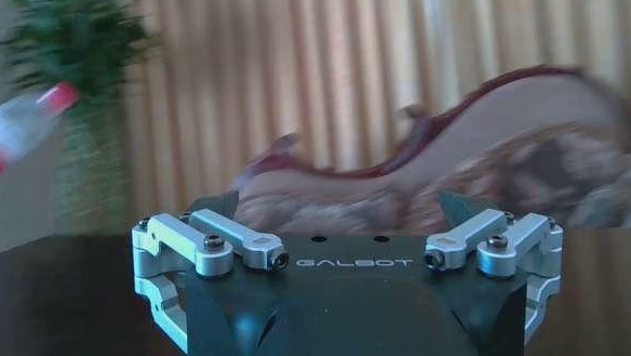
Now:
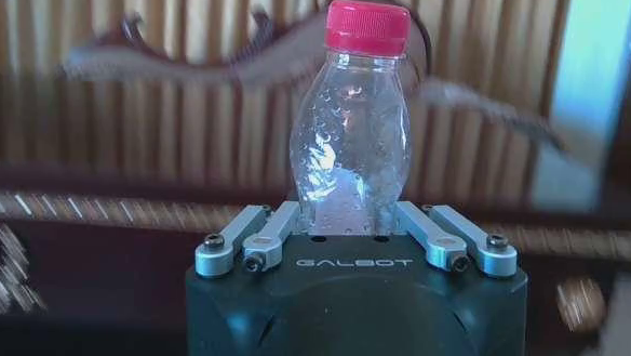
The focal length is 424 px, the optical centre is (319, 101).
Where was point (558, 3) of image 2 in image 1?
out of view
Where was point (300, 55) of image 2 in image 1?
[464, 150]
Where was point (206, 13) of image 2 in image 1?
[354, 119]
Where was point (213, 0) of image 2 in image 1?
[359, 105]
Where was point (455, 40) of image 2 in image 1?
out of view
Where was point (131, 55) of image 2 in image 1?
[290, 176]
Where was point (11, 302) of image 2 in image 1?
out of view
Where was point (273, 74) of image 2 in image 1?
[437, 175]
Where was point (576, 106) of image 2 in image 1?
out of view
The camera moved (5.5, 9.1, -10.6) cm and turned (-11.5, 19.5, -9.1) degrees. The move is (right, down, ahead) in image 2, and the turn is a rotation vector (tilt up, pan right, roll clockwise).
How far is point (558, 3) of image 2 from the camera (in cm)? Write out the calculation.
Match in image 1: out of view, so can't triangulate
Depth by eye: about 249.6 cm
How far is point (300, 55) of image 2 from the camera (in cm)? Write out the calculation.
Match in image 1: (464, 150)
Lens distortion: small
With the camera's turn undone = (464, 150) rotated by (11.5, -19.5, 9.1) degrees = (312, 74)
Disparity in y = 74 - 55 = 19 px
Pixels from centre = 74 - 101 = -27 px
Depth = (focal length * move down - pixels from centre * move ahead) / disparity = (424 * 9.1 - (-27) * (-10.6)) / 19 = (3858.4 - 286.2) / 19 = 3572.2 / 19 = 188.0 cm
